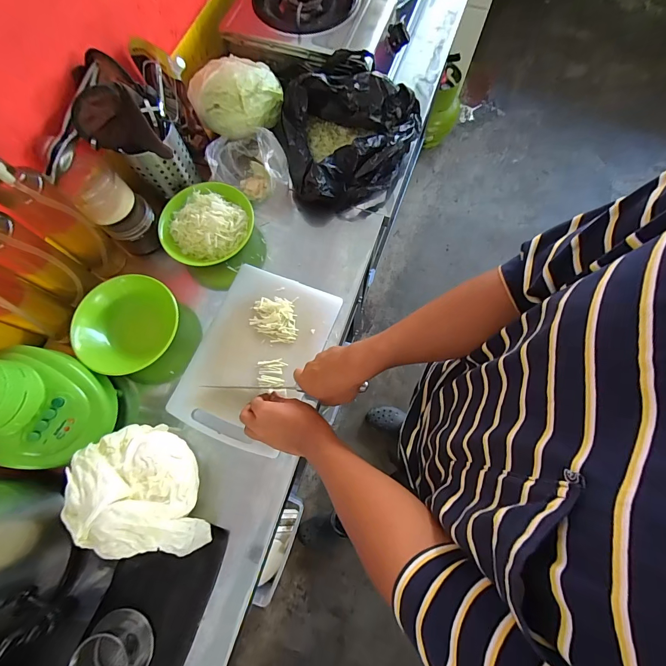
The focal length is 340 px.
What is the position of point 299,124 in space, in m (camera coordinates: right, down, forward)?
(-0.066, -0.408, 0.671)

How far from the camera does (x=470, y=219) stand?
5.136 feet

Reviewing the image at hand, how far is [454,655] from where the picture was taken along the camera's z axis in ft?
0.737

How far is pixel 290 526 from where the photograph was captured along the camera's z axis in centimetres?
105.1

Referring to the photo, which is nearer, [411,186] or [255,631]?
[255,631]

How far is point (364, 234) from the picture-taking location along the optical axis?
68.9 centimetres

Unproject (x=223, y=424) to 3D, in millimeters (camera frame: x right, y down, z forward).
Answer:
(-185, 155, 578)

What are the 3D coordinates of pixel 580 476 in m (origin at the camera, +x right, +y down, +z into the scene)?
(0.140, 0.081, 0.194)

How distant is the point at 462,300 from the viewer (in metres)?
0.399

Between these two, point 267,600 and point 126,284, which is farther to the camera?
point 267,600

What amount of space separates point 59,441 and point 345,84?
2.554 ft

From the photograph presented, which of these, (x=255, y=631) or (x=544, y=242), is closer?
(x=544, y=242)

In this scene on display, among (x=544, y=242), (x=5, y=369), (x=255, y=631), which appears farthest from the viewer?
(x=255, y=631)

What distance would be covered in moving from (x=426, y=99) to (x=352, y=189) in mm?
303

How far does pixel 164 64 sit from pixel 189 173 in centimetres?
16.7

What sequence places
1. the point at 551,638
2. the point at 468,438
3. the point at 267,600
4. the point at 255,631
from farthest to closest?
1. the point at 255,631
2. the point at 267,600
3. the point at 468,438
4. the point at 551,638

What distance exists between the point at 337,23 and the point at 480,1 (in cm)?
104.7

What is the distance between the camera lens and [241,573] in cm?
52.3

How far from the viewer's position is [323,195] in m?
0.657

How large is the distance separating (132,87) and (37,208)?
23.0 cm

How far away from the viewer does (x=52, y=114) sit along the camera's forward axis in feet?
1.685

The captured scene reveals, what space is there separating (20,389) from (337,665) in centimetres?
124.8

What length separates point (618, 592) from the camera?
15.4 cm
